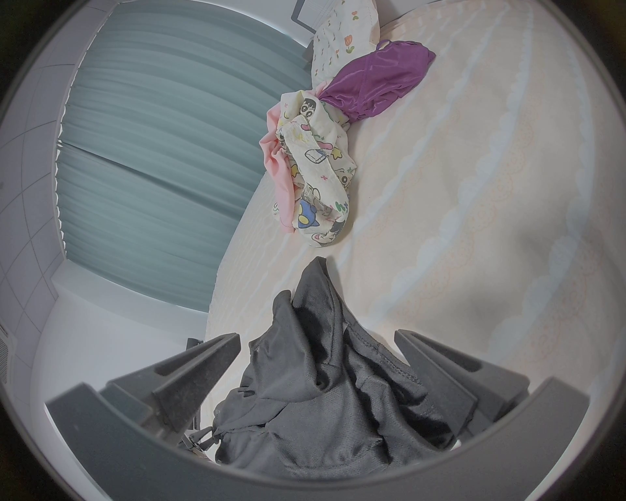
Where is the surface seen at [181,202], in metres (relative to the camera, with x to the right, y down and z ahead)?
(-1.263, -0.462, 1.336)

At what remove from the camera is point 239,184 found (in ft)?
4.668

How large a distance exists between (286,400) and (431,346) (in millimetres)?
170

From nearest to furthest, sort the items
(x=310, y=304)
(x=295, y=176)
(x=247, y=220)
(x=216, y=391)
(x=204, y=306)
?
(x=310, y=304), (x=295, y=176), (x=216, y=391), (x=247, y=220), (x=204, y=306)

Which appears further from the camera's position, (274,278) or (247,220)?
(247,220)

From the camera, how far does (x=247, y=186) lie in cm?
145.5

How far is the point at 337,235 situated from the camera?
0.673 ft

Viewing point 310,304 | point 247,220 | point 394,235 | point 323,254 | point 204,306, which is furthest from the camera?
point 204,306

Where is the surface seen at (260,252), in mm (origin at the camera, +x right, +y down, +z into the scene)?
(-147, 4, 463)

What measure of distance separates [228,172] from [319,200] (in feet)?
4.978

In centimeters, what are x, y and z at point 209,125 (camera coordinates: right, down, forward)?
(-84.4, -102.3, 104.2)

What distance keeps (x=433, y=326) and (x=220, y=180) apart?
1702mm

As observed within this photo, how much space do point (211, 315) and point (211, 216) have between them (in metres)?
0.991

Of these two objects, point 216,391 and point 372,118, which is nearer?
point 372,118

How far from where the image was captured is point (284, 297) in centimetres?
21.1

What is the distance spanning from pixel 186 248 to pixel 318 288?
2.036 metres

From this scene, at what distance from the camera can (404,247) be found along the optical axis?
0.130 meters

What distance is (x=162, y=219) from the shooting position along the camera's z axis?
4.444 feet

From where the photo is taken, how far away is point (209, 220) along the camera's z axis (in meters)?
1.533

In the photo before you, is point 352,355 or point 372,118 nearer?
point 352,355

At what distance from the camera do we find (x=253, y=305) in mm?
371

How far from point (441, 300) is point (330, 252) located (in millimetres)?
135

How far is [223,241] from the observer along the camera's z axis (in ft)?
5.644
